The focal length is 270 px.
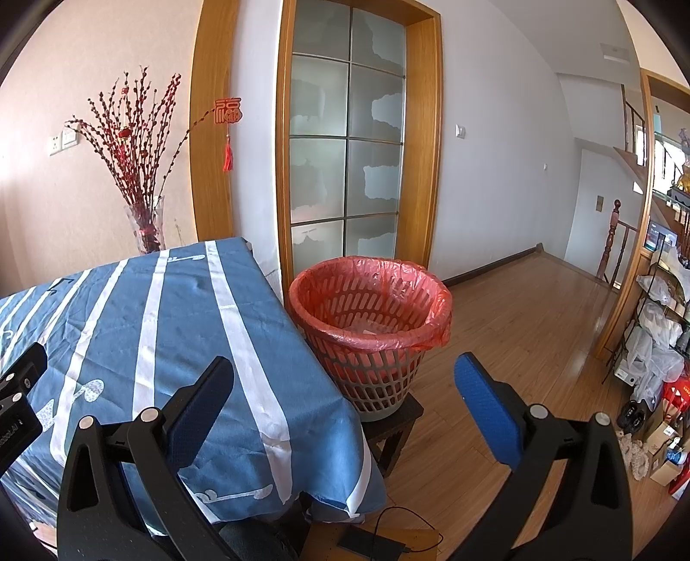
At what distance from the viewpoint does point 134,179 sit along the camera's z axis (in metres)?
0.507

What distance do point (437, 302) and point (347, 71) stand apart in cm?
150.8

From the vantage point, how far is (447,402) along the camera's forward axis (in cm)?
107.4

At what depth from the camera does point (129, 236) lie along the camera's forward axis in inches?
31.86

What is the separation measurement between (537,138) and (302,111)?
2.669m

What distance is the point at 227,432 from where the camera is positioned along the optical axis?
197mm

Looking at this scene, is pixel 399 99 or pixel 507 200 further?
pixel 507 200

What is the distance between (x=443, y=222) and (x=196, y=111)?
1618mm

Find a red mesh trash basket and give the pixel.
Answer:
(371,310)

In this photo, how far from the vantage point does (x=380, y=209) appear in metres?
1.774

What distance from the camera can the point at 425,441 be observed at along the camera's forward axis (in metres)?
0.898

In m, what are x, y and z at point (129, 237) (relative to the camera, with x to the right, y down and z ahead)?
(-0.876, -0.177, 0.811)

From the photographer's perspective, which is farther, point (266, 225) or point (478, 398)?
point (266, 225)

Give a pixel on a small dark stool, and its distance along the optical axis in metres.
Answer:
(395, 417), 0.519 metres

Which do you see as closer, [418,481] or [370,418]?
[370,418]

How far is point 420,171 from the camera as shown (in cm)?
157.1

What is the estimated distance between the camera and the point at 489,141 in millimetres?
1677

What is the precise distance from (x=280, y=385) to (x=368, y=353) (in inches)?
5.37

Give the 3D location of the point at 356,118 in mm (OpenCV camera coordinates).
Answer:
(73, -985, 1404)

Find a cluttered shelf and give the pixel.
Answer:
(660, 310)
